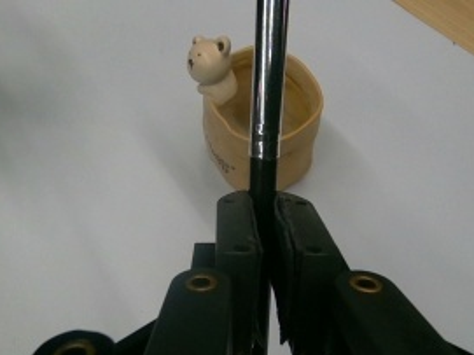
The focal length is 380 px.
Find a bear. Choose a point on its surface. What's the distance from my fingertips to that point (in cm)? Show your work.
Where the fingertips would meet: pixel (258, 231), depth: about 11.2 cm
Bear: pixel (209, 56), depth: about 21.4 cm
Ahead = object depth - fingertip depth = 21.4 - 11.2 = 10.2 cm
Right of the fingertips: about -2.0 cm
Down from the fingertips: about -9.3 cm
Straight-line distance = sqrt(ahead^2 + right^2 + down^2) = sqrt(10.2^2 + (-2.0)^2 + (-9.3)^2) = 13.9 cm
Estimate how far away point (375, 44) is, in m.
0.34
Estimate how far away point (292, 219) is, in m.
0.09
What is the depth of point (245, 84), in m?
0.26
